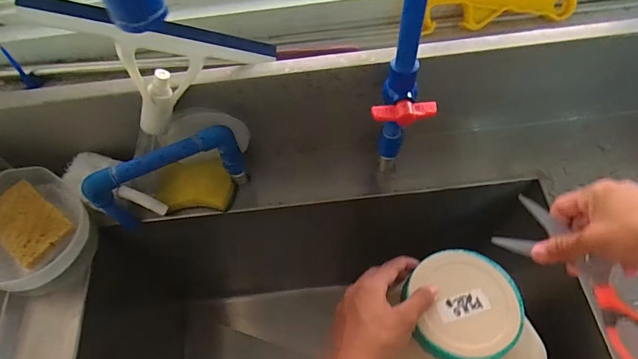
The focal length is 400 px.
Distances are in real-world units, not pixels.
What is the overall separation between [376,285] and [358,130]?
0.221m

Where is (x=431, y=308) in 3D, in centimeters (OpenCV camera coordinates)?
(11.9, 13.6, 42.0)

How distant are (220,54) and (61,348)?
39.3 cm

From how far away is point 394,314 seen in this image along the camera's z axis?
39.0cm

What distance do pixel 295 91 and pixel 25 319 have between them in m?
0.438

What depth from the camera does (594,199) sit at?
1.217 feet

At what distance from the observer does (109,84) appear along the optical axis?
47.0 centimetres

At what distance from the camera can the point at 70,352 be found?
45.1 centimetres

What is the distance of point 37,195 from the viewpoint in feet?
1.632

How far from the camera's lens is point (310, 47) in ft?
1.618

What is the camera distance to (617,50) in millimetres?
548

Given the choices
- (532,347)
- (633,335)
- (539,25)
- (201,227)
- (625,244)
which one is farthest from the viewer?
(201,227)

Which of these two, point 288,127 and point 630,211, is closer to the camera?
point 630,211

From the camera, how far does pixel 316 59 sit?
1.558ft

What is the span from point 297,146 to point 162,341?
1.569 feet

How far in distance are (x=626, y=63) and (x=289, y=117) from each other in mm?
443

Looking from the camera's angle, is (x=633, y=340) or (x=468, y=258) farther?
(x=468, y=258)

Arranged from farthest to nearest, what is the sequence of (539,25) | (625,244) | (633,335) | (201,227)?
1. (201,227)
2. (539,25)
3. (633,335)
4. (625,244)

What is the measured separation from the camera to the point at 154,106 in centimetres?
43.4

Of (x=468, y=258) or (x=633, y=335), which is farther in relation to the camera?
(x=468, y=258)

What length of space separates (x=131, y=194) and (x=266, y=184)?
214 millimetres

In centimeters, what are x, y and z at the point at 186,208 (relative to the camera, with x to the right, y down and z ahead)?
(-18.1, 4.1, 53.8)

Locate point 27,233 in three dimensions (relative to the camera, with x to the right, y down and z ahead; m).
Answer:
(-0.347, 0.065, 0.460)
